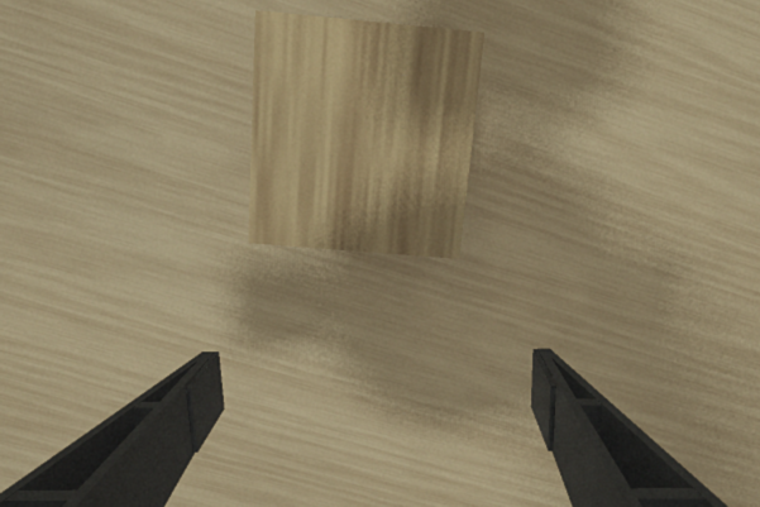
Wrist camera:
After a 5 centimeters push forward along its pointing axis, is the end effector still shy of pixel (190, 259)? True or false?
False.
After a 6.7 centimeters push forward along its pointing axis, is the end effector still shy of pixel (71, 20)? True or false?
False.
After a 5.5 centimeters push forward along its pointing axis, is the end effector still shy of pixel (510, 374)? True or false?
False.
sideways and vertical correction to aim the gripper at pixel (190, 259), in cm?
5.8 to the left; 2.1 up
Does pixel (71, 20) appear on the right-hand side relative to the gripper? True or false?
False.
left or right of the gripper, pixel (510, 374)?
right
